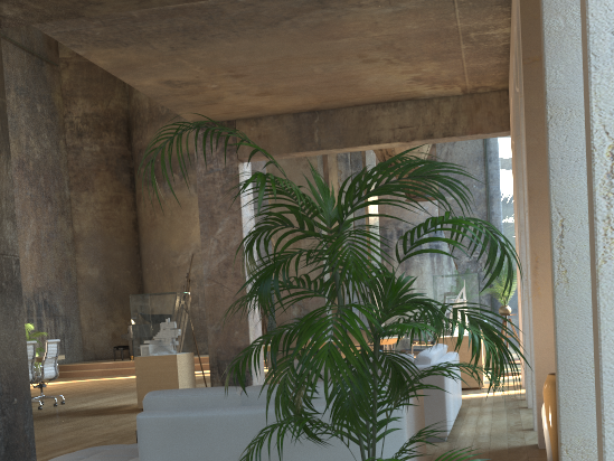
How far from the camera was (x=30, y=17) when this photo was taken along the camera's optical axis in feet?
23.6

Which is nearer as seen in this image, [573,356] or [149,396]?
[573,356]

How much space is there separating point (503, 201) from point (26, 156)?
2292 centimetres

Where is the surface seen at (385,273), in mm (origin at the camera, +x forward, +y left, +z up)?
(3898, -308, -171)

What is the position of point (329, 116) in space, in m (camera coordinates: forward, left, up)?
(13.63, -0.30, 1.48)

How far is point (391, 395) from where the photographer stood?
13.0 feet

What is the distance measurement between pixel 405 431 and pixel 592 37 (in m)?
2.55

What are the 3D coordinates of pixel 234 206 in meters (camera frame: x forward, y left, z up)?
(13.79, 1.00, 0.31)

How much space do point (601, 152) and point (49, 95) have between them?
2736cm

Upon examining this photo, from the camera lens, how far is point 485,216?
64.0ft

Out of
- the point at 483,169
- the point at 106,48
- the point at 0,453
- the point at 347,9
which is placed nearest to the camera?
the point at 0,453

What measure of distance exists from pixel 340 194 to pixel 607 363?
1545 millimetres

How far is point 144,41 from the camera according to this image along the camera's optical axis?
1004 centimetres

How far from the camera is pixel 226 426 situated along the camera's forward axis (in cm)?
472

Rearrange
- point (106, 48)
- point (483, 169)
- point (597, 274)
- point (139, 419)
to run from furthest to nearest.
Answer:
point (483, 169)
point (106, 48)
point (139, 419)
point (597, 274)

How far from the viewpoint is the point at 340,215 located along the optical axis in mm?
3764

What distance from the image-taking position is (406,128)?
44.0 ft

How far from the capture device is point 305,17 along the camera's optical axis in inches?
379

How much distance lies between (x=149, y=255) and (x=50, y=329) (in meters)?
3.81

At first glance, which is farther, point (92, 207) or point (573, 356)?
point (92, 207)

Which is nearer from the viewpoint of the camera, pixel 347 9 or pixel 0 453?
pixel 0 453

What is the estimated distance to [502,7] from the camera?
975 cm

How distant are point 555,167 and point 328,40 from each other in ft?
21.0
